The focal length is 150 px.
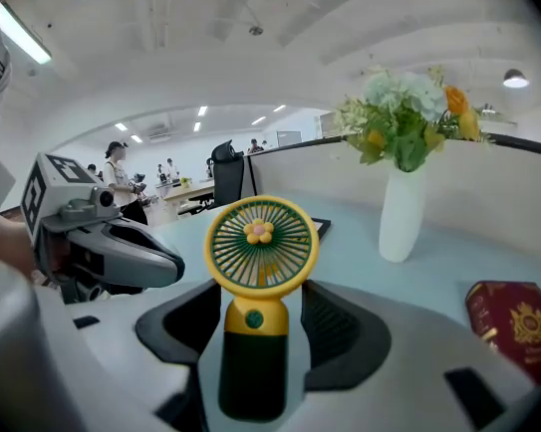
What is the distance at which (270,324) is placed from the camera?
71 millimetres

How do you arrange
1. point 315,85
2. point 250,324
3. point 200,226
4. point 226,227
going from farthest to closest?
point 315,85, point 200,226, point 226,227, point 250,324

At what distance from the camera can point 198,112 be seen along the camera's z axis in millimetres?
3845

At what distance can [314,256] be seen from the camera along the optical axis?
0.09 meters

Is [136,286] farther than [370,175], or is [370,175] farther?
[370,175]

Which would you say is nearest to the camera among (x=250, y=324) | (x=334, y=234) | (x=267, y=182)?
(x=250, y=324)

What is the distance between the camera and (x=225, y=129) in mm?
4337

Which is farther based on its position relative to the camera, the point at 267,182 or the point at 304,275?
the point at 267,182

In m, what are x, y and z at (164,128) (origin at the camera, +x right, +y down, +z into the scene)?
(-3.347, -2.775, 3.723)

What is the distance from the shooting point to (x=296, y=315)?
201 mm

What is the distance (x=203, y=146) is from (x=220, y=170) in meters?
4.00

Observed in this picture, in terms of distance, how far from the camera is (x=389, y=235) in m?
0.25

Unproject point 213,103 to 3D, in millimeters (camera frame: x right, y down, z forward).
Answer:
(-1027, -2086, 2248)

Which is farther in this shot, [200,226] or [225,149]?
[225,149]

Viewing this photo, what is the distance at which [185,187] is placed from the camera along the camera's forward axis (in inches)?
72.85

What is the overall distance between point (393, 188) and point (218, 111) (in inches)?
209.57

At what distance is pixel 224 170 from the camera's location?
4.038ft

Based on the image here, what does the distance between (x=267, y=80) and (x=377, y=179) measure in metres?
3.56

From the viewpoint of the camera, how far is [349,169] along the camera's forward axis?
0.53 metres

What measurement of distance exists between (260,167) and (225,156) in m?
0.32

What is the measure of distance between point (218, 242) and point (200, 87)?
3246 mm

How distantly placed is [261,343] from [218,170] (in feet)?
4.64

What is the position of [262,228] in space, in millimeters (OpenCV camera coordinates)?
(-5, 8, 95)
